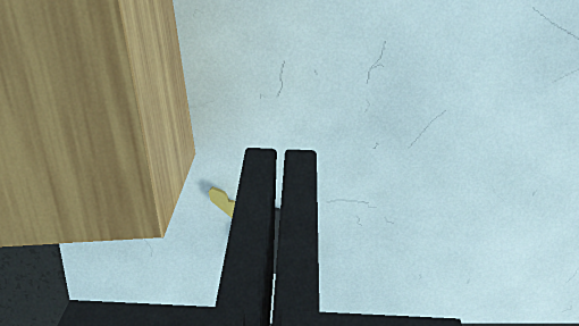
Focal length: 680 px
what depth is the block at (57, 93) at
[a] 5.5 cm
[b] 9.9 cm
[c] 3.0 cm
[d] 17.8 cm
[d] 17.8 cm
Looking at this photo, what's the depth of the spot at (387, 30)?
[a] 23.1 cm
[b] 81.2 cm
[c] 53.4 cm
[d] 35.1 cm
[a] 23.1 cm
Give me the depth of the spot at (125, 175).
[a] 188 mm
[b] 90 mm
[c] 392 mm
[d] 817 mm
[a] 188 mm
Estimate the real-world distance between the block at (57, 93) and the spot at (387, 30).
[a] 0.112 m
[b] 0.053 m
[a] 0.112 m
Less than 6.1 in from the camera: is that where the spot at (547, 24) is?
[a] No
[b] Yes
[a] No
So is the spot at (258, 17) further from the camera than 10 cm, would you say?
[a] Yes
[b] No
[a] Yes
